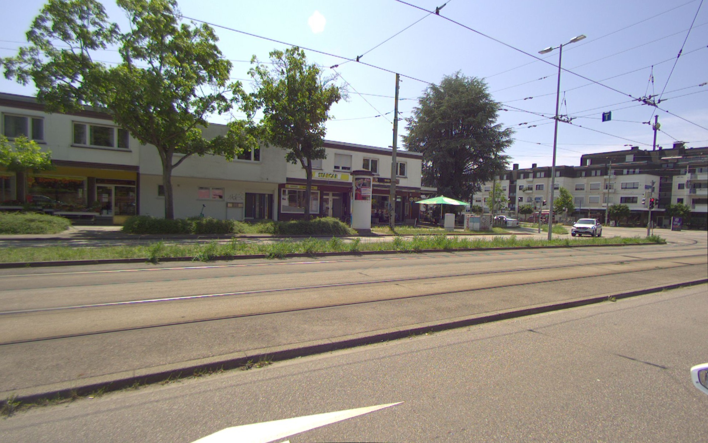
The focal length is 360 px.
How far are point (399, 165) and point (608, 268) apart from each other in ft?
92.9

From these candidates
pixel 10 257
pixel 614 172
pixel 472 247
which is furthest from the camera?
pixel 614 172

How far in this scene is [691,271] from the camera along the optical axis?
35.6 ft

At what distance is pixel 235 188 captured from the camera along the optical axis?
28.9m

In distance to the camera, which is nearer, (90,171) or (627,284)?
(627,284)

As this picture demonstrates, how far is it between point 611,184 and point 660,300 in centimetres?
8336

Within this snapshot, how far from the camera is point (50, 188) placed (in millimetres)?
27021

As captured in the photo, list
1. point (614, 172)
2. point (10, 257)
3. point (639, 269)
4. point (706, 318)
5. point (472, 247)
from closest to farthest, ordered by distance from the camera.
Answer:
point (706, 318) → point (10, 257) → point (639, 269) → point (472, 247) → point (614, 172)

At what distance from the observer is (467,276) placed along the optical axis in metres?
8.62

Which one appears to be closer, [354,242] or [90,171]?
[354,242]

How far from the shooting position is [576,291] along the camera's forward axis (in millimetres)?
7527

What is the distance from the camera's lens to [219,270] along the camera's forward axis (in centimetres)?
820

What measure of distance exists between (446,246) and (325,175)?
1809 cm

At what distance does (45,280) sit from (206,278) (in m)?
2.78

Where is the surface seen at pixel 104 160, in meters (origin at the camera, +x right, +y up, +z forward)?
(-15.89, 3.83, 22.89)

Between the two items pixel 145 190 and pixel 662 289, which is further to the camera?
pixel 145 190

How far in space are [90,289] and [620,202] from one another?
8517 centimetres

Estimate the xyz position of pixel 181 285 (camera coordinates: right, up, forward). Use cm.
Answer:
(-326, -109, 675)

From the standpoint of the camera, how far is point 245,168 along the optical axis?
27291mm

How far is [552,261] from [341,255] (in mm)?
7048

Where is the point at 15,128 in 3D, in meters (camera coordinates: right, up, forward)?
(-19.79, 5.31, 21.07)

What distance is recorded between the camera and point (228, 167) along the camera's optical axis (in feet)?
87.5

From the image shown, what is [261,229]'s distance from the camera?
20614mm
